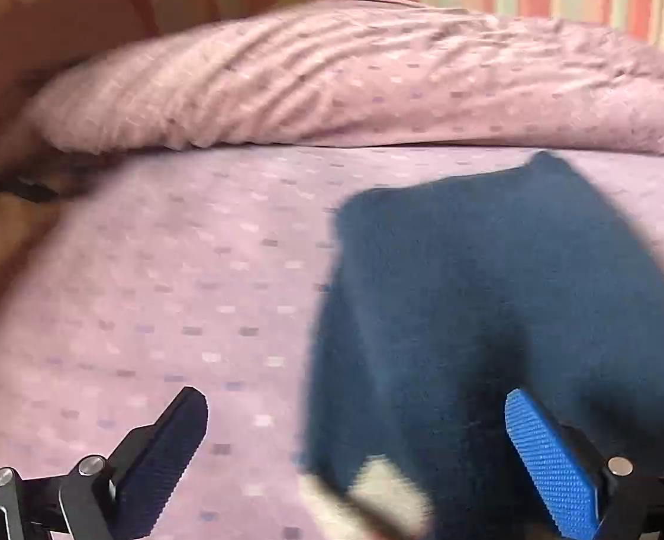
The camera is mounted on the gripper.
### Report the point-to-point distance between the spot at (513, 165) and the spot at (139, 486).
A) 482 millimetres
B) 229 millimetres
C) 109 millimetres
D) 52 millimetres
A

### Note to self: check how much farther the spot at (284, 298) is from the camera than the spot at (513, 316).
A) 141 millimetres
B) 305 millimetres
A

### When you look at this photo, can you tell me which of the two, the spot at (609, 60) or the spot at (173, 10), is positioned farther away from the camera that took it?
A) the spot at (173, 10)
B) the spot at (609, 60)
A

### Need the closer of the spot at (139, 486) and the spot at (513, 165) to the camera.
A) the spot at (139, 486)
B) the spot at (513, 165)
A

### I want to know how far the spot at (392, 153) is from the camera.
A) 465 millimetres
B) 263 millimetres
A

